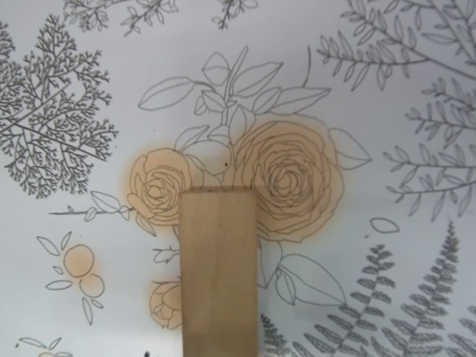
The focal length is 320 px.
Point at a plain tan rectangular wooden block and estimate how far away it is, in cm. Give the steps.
Pixel: (218, 224)
Endpoints: (182, 314), (257, 314)
Span in the image = 257 - 182 = 75 px
True span: about 2.4 cm
Depth = focal length * true span / span in the image = 320 * 2.4 / 75 = 10.2 cm
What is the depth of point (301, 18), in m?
0.104
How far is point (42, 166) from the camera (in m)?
0.121
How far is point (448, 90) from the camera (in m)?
0.100
